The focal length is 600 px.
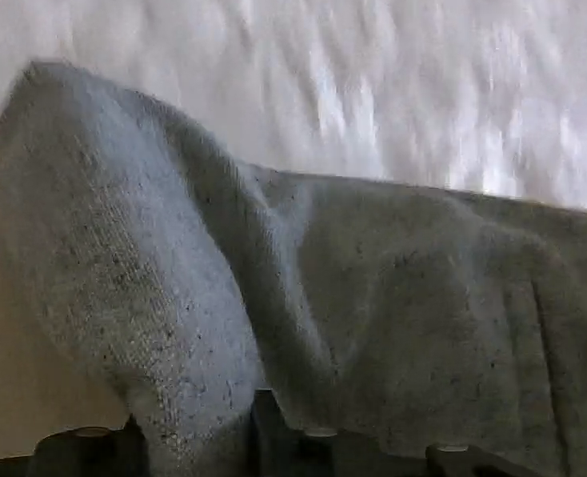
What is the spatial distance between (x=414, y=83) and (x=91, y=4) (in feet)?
0.563

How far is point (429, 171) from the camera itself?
0.939 feet

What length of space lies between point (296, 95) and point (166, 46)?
0.063 metres

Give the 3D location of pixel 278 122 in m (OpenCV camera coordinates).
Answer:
(-0.006, -0.051, 0.259)

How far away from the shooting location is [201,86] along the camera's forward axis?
0.822ft

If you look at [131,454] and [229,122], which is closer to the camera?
[131,454]

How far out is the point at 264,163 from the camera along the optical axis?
24.5 centimetres

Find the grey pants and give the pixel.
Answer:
(415, 295)

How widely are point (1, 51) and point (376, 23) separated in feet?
0.670

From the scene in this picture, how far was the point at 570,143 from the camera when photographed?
360 millimetres

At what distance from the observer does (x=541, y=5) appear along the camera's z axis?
0.440m

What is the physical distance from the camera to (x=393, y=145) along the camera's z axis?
0.284 m

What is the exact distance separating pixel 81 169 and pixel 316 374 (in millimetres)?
88

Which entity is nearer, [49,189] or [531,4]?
[49,189]

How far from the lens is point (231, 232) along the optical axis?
165mm

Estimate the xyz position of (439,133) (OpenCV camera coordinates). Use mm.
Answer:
(77, -55, 304)

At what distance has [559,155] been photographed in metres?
0.346

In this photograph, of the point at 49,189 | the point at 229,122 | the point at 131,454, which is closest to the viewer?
the point at 131,454
